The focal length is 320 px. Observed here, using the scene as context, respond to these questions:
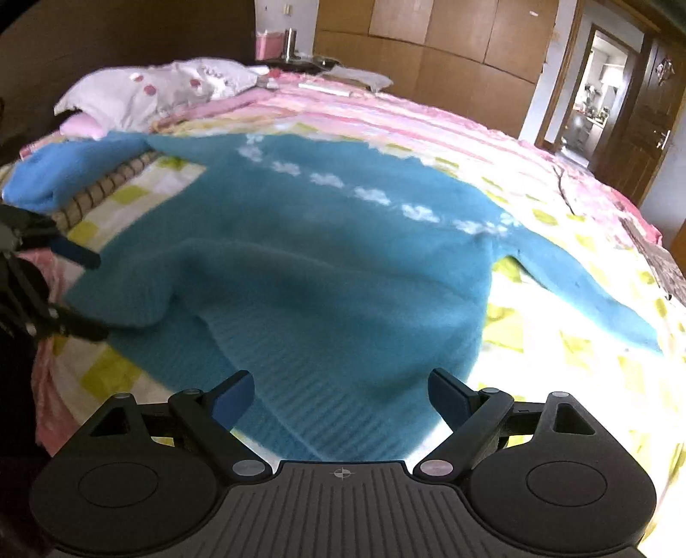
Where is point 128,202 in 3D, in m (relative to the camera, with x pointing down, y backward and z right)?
(-0.139, -0.378, -0.313)

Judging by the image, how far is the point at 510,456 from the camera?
2.17 inches

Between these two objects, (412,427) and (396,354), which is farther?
(396,354)

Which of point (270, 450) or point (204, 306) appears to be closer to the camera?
point (270, 450)

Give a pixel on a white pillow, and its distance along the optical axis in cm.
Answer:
(150, 90), 53.0 cm

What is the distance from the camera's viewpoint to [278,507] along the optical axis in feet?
0.148

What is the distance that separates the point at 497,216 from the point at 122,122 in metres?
0.757

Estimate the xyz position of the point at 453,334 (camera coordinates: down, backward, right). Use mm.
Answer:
(32, -271, 98)

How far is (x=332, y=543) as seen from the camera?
3.7 centimetres

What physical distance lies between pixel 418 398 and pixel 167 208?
36.6 centimetres

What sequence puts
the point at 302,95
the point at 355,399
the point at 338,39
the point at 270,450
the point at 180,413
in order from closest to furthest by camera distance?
the point at 180,413 < the point at 270,450 < the point at 355,399 < the point at 302,95 < the point at 338,39

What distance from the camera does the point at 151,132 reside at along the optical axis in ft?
1.767

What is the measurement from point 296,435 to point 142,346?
0.153 meters

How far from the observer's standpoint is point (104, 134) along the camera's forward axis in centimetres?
47.4

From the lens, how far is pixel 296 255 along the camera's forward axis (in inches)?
12.63

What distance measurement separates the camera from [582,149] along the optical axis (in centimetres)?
361.6

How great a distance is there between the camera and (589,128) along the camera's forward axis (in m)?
3.428

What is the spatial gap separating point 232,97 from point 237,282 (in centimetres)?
78.3
